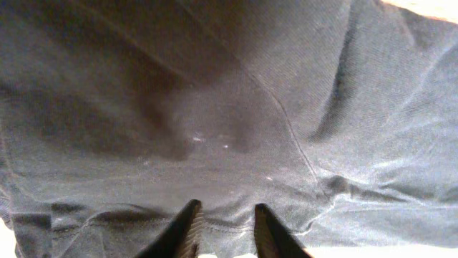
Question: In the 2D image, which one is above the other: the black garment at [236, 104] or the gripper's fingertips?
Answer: The black garment at [236, 104].

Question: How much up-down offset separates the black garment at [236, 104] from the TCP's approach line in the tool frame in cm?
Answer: Up by 3.8 centimeters.

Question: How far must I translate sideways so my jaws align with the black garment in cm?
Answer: Right by 0.4 centimeters.

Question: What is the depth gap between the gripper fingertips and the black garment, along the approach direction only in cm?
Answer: 2.4 centimeters.

